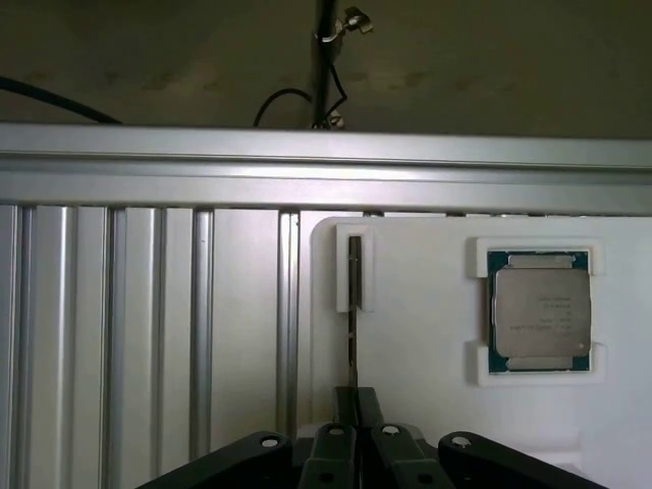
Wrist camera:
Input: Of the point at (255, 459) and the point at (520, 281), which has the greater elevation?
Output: the point at (255, 459)
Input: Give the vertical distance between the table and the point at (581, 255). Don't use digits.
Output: two centimetres
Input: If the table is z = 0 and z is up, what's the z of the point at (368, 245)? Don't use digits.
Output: three centimetres
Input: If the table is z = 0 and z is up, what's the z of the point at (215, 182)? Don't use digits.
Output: zero centimetres
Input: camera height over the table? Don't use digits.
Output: nineteen centimetres
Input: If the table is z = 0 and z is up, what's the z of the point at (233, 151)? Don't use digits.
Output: zero centimetres
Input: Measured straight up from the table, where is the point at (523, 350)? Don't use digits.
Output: two centimetres
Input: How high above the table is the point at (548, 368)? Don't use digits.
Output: two centimetres
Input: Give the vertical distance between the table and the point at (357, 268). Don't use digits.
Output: three centimetres
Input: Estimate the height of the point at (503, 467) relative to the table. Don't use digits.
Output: ten centimetres
